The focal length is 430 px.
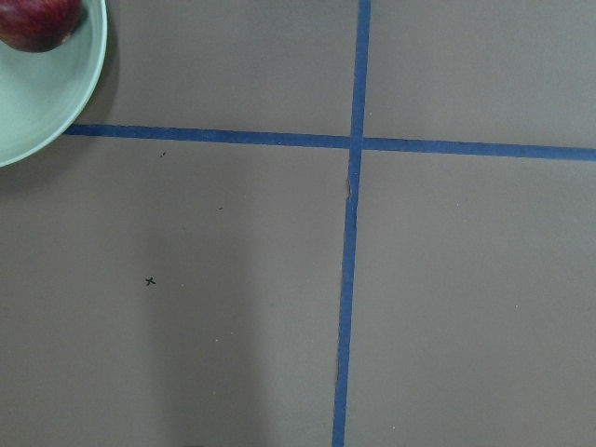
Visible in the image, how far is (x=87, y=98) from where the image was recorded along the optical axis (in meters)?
0.330

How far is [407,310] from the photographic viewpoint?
0.365 m

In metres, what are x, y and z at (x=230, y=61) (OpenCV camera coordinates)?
(-0.057, -0.133, 0.356)

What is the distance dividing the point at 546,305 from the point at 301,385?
0.219m

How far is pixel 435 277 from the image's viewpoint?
1.193 feet

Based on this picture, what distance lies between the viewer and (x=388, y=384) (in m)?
0.368

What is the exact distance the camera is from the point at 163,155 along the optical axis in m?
0.360

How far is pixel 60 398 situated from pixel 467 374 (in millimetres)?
351

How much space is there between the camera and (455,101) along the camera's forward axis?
1.171 feet

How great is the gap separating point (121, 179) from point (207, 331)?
147 mm

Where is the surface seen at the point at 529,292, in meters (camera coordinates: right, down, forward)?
(0.195, 0.060, 0.364)

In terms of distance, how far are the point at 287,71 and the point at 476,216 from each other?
19.9cm

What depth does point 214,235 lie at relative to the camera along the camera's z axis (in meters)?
0.363

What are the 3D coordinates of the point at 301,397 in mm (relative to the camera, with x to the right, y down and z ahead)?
(2, 150, 370)

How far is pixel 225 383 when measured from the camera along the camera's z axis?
0.369 meters

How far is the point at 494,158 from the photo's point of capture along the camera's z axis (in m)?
0.359

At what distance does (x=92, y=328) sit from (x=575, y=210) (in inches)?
16.54

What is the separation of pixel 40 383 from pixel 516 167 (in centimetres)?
44.5
